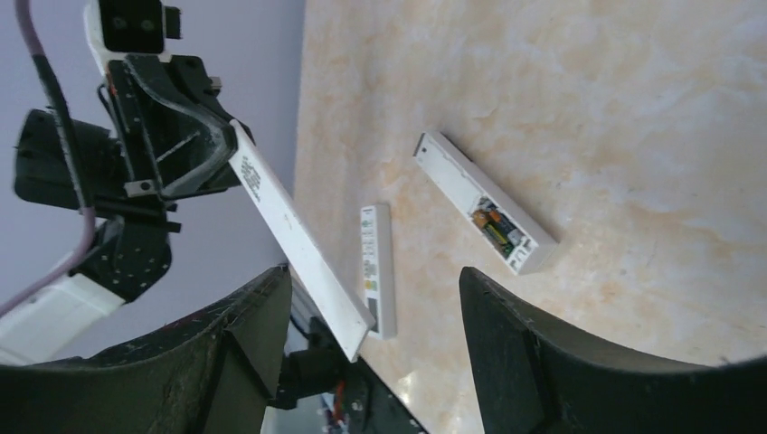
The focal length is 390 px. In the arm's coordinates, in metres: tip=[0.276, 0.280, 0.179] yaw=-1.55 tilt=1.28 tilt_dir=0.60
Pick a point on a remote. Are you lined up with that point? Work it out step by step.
Remote: at (374, 214)
Going straight down, the gripper lands at: (615, 263)
Offset right in the picture ≈ -0.252 m
Offset up in the picture ≈ 0.043 m
Picture right, in the arm's axes = (cos(yaw), sin(yaw)) = (cos(-1.55), sin(-1.55)) = (0.021, -1.000)
Picture up, in the arm's axes = (-sin(yaw), cos(yaw)) = (1.000, 0.021)
Move = offset right · picture right + offset up · picture up = -0.252 · (0.021, -1.000) + 0.043 · (1.000, 0.021) = (0.038, 0.253) m
New position = tip + move = (0.276, 0.280) + (0.038, 0.253) = (0.314, 0.533) m
Length of the move = √(0.038² + 0.253²) = 0.256 m
Lined up (within 0.02 m)? 0.256 ≥ 0.02, so no
